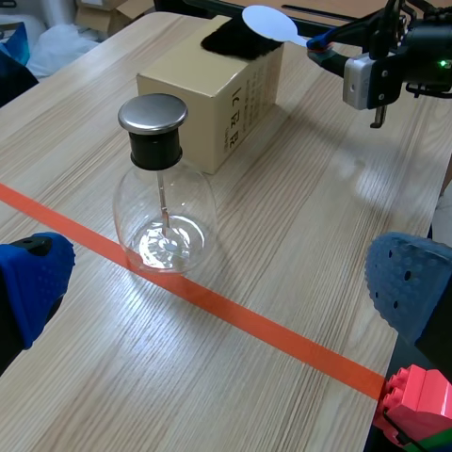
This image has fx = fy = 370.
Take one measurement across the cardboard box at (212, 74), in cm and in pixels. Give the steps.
Real size ≈ 13.1 cm
Edges: (186, 39), (252, 127)
Size in pixels = √((252 - 186)² + (127 - 39)²) = 110 px
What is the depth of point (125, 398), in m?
0.287
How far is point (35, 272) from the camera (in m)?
0.094
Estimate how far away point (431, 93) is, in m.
0.347
